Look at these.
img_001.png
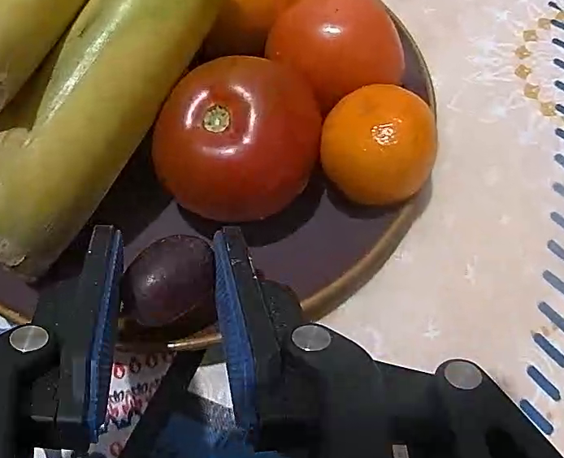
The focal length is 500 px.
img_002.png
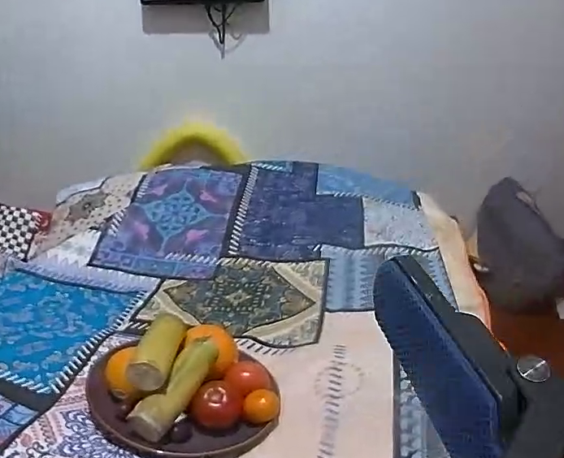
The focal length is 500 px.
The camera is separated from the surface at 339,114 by 65 in.
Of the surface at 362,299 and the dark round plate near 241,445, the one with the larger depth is the surface at 362,299.
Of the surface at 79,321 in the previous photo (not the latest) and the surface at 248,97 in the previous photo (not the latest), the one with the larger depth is the surface at 248,97 in the previous photo (not the latest).
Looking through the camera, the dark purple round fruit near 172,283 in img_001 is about 4 in away.
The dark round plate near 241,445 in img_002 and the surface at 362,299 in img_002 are 12 in apart.
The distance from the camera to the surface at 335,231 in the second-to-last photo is 6 in.
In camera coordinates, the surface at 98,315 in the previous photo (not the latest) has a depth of 3 in.
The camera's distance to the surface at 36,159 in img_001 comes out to 5 in.
